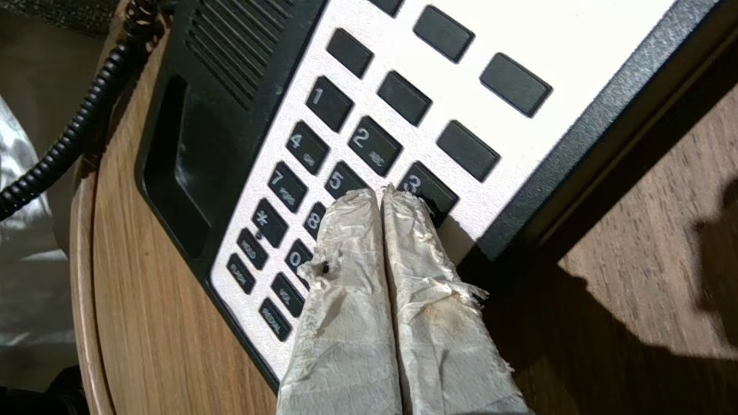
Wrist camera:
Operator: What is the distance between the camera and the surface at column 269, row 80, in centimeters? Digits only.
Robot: 15.9
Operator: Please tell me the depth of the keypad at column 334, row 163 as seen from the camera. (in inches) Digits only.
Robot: 5.7
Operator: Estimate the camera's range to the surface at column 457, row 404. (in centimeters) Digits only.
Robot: 7.3
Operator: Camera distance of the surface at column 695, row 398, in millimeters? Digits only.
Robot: 133
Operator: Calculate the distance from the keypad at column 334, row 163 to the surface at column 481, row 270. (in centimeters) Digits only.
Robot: 5.2
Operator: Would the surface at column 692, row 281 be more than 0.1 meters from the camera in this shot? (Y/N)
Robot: Y.
